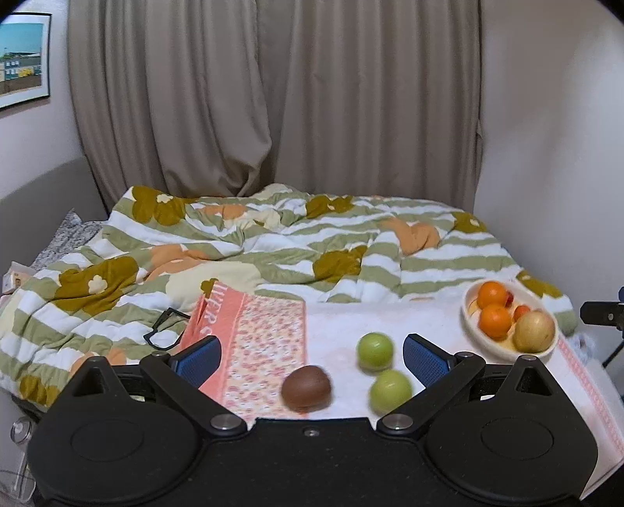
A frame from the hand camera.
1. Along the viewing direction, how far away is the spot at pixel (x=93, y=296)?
743 millimetres
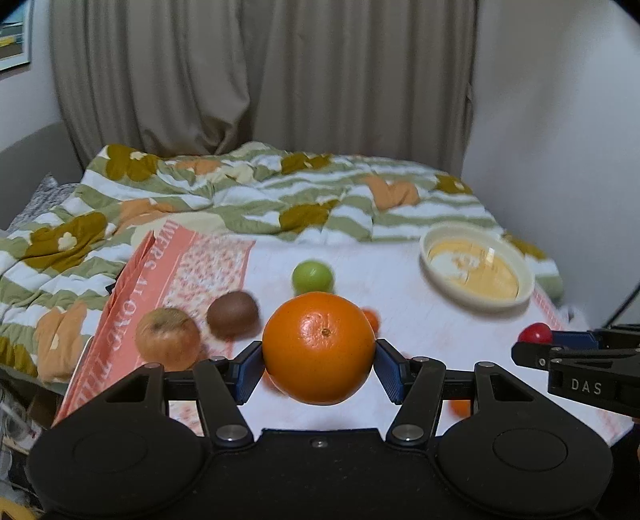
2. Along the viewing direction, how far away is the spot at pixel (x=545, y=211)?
844 millimetres
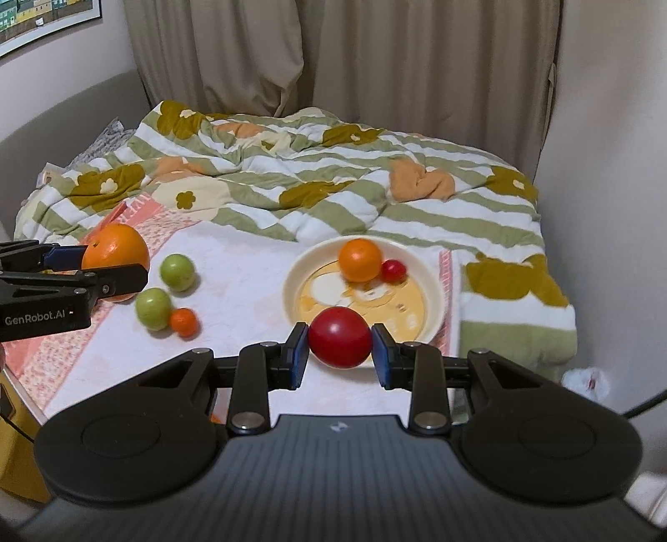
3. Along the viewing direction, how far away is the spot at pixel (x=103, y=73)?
1098 millimetres
